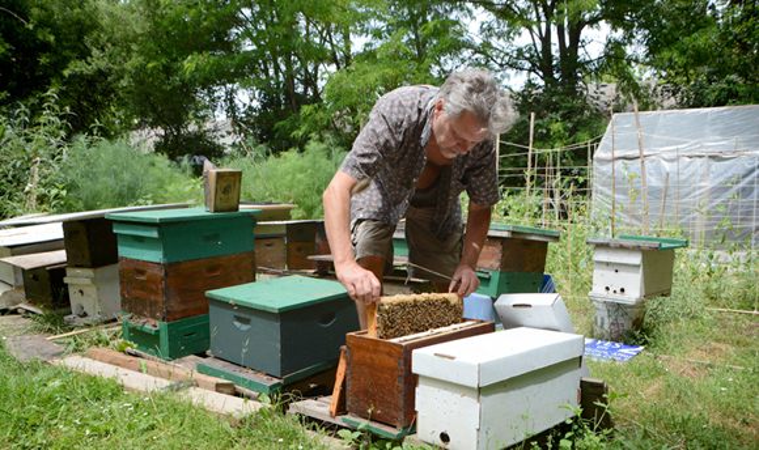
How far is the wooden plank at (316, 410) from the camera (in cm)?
242.0
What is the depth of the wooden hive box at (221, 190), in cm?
342.2
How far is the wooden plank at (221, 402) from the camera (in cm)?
254.3
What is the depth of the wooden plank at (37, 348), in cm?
353.9
